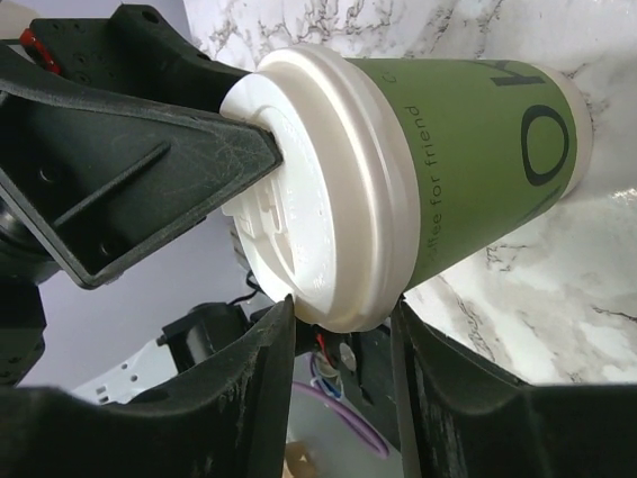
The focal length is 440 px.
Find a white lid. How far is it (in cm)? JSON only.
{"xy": [329, 226], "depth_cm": 10.7}
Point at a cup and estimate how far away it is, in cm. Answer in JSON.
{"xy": [419, 161], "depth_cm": 11.1}
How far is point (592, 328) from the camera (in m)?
0.195
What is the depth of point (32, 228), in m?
0.145
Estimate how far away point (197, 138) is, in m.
0.133
